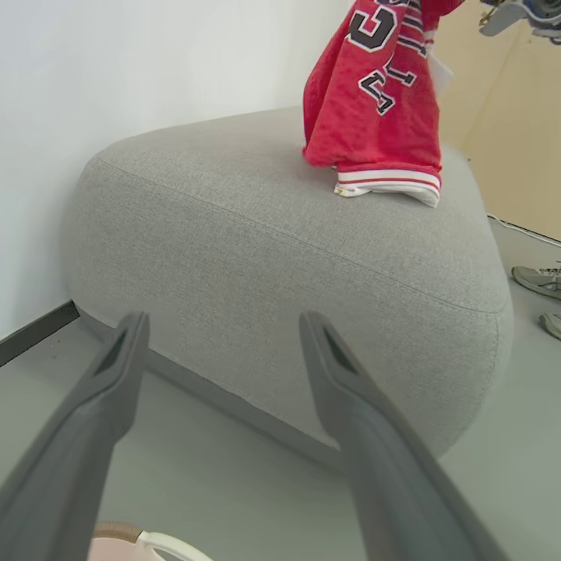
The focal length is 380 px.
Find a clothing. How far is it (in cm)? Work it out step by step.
Position in the image: (372, 111)
Endpoints: (305, 87), (436, 102)
Apparent size = sqrt((436 - 305)**2 + (102 - 87)**2) = 132 px
True size ~ 14.3 cm
Distance = focal length * true size / apparent size = 380 * 14.3 / 132 = 41.2 cm
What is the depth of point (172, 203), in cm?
42.0
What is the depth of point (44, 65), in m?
0.422
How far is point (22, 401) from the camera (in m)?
0.519
